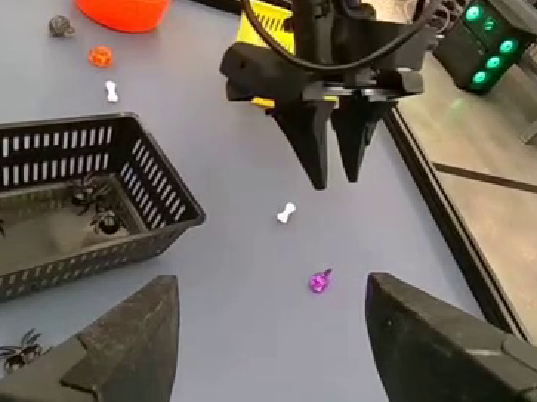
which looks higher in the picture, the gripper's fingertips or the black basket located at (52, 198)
the black basket located at (52, 198)
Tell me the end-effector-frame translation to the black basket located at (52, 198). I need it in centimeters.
13.7 centimeters to the left / 5.4 centimeters down / 24.1 centimeters forward
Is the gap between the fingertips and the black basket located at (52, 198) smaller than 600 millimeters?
yes
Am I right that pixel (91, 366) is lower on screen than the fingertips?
yes
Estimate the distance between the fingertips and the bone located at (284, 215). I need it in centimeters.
33.0 centimeters
